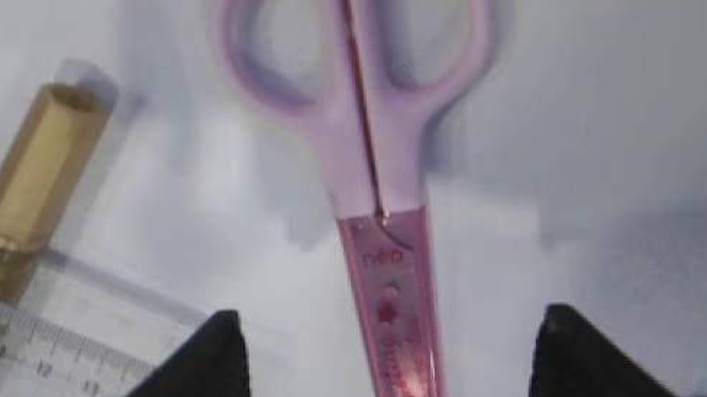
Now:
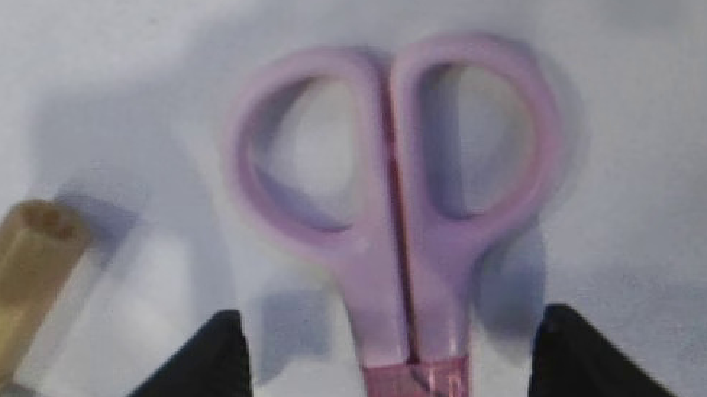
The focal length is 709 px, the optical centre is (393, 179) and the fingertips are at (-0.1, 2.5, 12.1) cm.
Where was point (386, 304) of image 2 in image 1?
[353, 164]
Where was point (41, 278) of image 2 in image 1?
[70, 151]
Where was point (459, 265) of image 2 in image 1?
[413, 129]
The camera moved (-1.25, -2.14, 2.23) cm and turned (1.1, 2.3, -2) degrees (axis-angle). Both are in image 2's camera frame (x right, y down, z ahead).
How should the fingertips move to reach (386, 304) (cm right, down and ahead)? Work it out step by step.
In image 1: (353, 164)
Lens distortion: small
Corrected for the turn = (353, 164) rotated by (-1.1, -2.3, 2) degrees = (325, 176)
Disparity in y = 176 - 304 = -128 px
Pixels from centre = 176 - 179 = -3 px
Depth = (focal length * move down - pixels from centre * move ahead) / disparity = (709 * (-2.14) - (-3) * 2.23) / (-128) = (-1517.26 - (-6.69)) / (-128) = -1510.57 / (-128) = 11.8 cm
Right of the camera = (x - centre x) * depth / focal length = (386 - 393) * 11.8 / 709 = -0.1 cm
Down from the camera = (y - centre y) * depth / focal length = (304 - 179) * 11.8 / 709 = 2.1 cm
From the fingertips = (right, down, depth) - fingertips = (-0.1, 2.1, 11.8) - (-0.1, 2.5, 12.1) = (0.0, -0.4, -0.3) cm
Is that point where the fingertips would close? yes
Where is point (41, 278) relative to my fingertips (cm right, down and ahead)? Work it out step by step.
In image 1: (70, 151)
Lens distortion: small
Corrected for the turn = (70, 151) rotated by (-1.1, -2.3, 2) degrees = (36, 152)
Disparity in y = 152 - 278 = -126 px
Pixels from centre = 152 - 179 = -27 px
Depth = (focal length * move down - pixels from centre * move ahead) / disparity = (709 * (-2.14) - (-27) * 2.23) / (-126) = (-1517.26 - (-60.21)) / (-126) = -1457.05 / (-126) = 11.6 cm
Right of the camera = (x - centre x) * depth / focal length = (41 - 393) * 11.6 / 709 = -5.8 cm
Down from the camera = (y - centre y) * depth / focal length = (278 - 179) * 11.6 / 709 = 1.6 cm
From the fingertips = (right, down, depth) - fingertips = (-5.8, 1.6, 11.6) - (-0.1, 2.5, 12.1) = (-5.7, -0.9, -0.5) cm
Is that point where the fingertips would close? no
